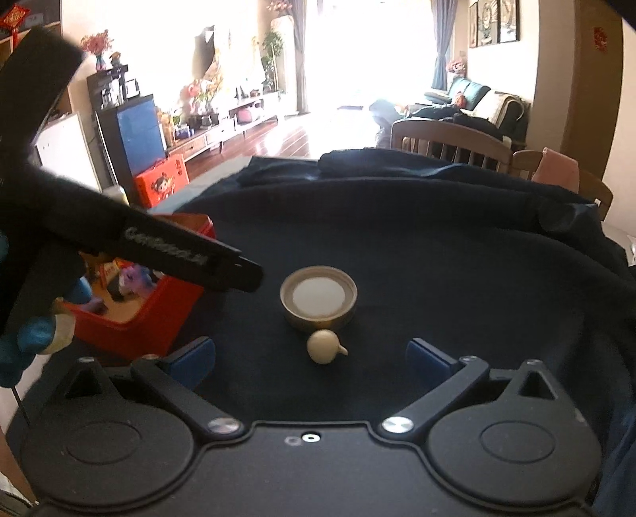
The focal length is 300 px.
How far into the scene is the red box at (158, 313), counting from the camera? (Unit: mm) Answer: That's 249 millimeters.
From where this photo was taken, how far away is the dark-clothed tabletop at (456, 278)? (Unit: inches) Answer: I'd say 12.8 inches.
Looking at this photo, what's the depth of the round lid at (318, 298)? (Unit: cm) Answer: It's 29.0 centimeters away.
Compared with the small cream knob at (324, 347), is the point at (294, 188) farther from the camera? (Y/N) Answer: Y.
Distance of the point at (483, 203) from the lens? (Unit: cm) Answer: That's 38.8 centimeters.
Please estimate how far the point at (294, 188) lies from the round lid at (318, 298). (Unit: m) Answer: It comes to 0.212 meters.
